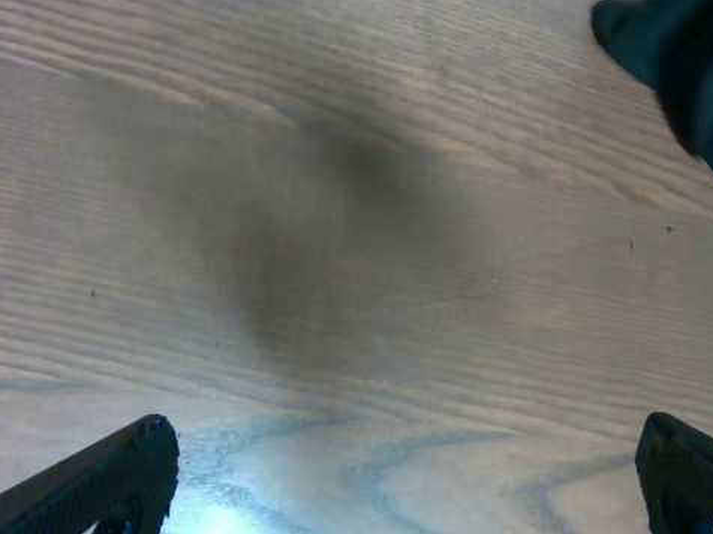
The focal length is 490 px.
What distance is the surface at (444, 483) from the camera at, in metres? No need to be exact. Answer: 0.29m
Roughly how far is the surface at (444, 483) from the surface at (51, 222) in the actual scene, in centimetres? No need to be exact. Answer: 28cm
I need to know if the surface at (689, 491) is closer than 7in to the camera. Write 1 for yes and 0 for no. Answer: 1
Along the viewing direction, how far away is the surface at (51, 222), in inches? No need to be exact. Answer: 12in
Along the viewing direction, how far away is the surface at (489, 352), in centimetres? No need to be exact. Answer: 31cm
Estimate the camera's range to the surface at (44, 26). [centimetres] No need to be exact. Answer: 33cm
